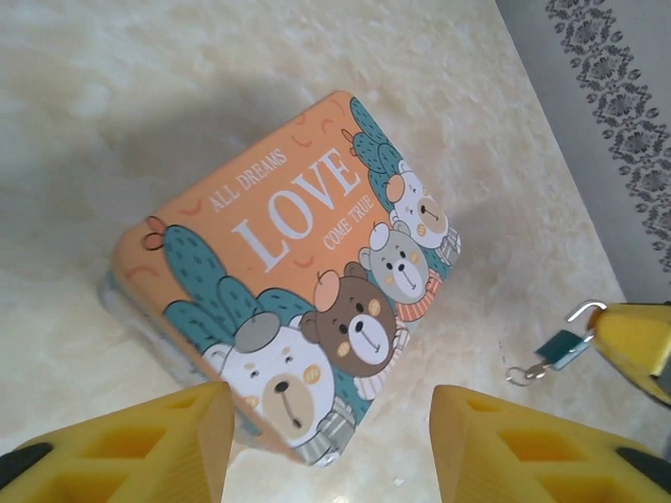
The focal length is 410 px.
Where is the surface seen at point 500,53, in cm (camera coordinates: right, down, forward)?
(24.2, -28.3, 57.6)

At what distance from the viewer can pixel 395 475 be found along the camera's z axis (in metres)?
0.278

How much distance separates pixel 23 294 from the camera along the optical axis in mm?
191

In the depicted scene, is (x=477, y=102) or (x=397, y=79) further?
(x=477, y=102)

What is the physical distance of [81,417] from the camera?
0.623 ft

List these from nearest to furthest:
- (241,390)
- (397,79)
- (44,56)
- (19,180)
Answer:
(241,390), (19,180), (44,56), (397,79)

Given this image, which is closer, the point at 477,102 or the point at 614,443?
the point at 614,443

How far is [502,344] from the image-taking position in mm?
387

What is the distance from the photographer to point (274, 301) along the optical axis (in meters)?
0.182

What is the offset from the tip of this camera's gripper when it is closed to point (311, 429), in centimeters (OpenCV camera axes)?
(-0.8, 4.0, 8.0)

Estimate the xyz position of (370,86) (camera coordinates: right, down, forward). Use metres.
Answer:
(0.039, -0.158, 0.385)

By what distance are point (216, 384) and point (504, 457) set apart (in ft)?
0.188

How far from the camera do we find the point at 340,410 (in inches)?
7.26

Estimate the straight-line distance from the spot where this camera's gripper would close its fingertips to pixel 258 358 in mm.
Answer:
82

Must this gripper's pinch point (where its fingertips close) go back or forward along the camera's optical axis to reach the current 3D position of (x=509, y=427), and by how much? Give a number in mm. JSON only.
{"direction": "back", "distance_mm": 23}

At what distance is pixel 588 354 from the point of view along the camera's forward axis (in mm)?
473

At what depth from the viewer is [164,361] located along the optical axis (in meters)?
0.204

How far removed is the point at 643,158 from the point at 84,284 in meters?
0.700

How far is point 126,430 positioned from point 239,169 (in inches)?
5.46

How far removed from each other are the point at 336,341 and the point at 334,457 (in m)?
0.050

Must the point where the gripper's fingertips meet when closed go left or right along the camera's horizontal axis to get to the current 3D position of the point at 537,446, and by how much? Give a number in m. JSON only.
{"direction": "right", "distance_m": 0.036}

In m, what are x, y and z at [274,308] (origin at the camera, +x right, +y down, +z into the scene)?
(-0.024, 0.023, 0.181)

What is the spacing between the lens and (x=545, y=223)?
505 millimetres

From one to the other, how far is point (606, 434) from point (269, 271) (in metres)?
0.139

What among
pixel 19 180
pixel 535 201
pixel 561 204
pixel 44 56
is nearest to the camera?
pixel 19 180

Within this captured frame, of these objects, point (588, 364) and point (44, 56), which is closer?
point (44, 56)

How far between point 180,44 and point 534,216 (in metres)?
0.421
